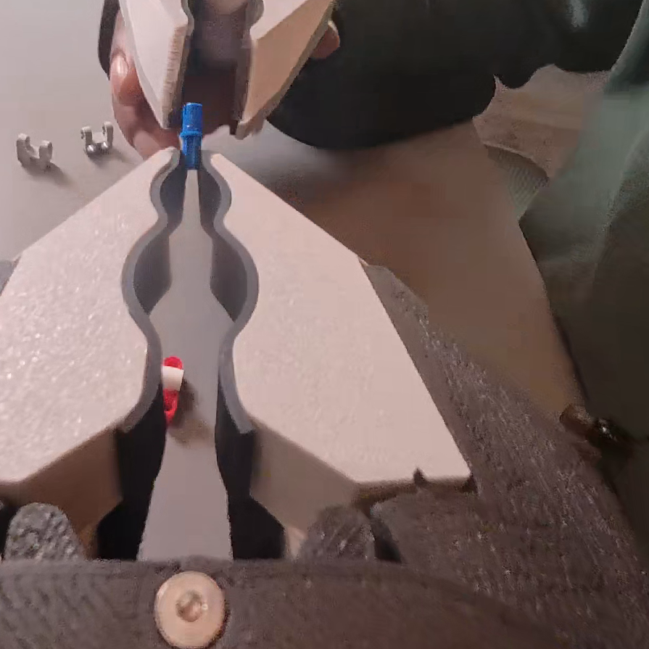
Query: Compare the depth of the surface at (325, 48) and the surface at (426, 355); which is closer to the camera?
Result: the surface at (426, 355)
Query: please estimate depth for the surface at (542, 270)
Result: 32.9 cm
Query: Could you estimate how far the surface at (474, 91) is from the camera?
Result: 39.3 cm
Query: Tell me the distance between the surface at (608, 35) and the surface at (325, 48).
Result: 22.9 cm
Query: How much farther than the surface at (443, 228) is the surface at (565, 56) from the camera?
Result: 6.8 cm
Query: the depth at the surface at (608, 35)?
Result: 36.5 cm
